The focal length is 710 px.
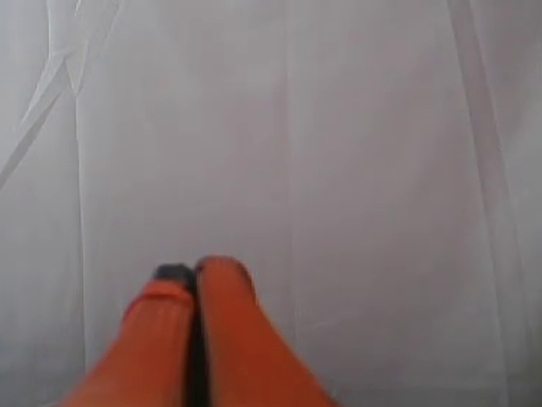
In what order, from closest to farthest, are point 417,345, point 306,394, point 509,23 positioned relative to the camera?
point 306,394 < point 509,23 < point 417,345

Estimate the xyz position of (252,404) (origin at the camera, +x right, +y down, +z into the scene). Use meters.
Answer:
(-0.002, 0.021, 0.078)

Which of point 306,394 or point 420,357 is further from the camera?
point 420,357

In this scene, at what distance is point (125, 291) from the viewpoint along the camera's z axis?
0.841 metres

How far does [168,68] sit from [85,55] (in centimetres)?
10.0

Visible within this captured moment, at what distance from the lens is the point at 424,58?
77.6 centimetres

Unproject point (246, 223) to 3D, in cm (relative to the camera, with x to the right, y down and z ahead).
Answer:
(-2.8, 2.3, 81.8)

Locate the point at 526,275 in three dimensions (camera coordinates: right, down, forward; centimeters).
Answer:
(27.4, 7.5, 81.6)

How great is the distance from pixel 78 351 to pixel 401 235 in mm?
403

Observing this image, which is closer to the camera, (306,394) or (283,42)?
(306,394)

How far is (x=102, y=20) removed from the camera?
783mm

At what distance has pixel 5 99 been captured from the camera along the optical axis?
31.84 inches

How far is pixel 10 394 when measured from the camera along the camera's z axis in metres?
0.871

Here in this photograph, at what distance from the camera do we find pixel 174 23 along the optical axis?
2.556 feet

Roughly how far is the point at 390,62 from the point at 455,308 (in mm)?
279

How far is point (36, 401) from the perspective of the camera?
0.870 meters

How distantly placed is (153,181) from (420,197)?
30.0cm

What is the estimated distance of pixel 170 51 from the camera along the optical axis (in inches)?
30.91

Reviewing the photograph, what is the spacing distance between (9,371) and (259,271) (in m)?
0.333

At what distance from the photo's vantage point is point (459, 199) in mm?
804

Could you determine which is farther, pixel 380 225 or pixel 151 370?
pixel 380 225

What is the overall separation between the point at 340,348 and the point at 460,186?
0.226 metres

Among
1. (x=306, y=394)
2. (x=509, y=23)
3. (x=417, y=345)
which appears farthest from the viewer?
(x=417, y=345)
